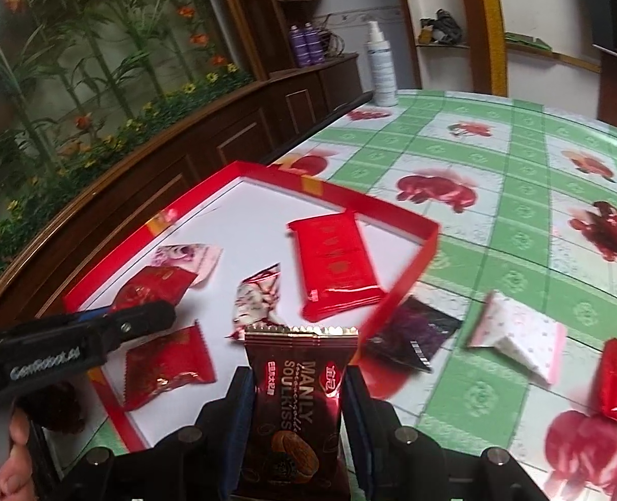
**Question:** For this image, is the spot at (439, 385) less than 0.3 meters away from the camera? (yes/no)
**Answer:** Yes.

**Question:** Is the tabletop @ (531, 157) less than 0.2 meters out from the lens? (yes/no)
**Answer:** No.

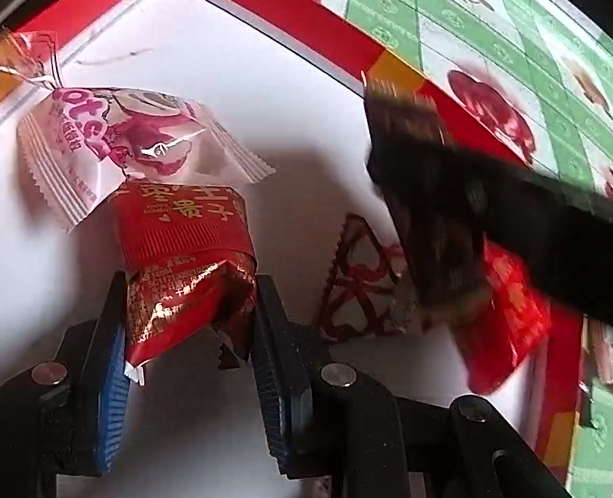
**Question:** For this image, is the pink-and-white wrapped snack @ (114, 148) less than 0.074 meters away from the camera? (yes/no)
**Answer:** No.

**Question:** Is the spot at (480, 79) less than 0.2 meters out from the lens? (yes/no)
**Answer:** No.

